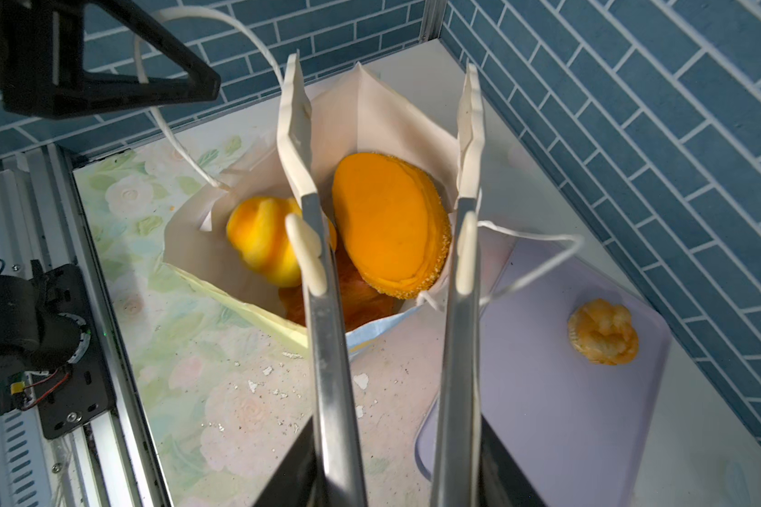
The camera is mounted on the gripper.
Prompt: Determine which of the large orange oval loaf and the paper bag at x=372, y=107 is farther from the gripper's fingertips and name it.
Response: paper bag

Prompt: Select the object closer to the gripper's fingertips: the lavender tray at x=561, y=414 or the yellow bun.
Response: yellow bun

